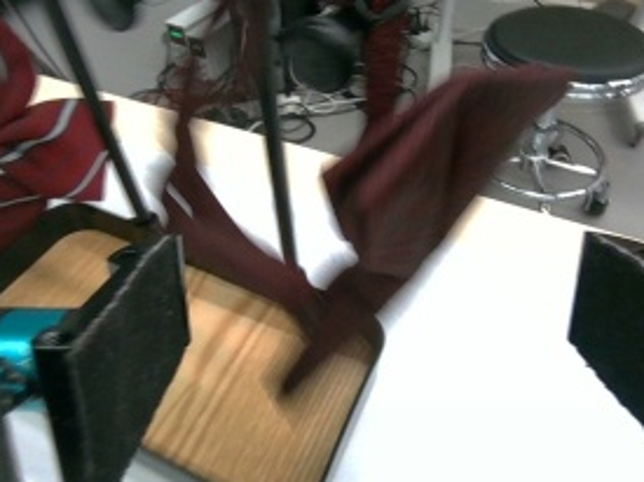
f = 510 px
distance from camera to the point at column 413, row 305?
0.272 meters
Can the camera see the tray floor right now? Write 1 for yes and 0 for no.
1
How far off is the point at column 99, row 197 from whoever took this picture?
0.305 meters
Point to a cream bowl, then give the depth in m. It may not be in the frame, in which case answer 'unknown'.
unknown
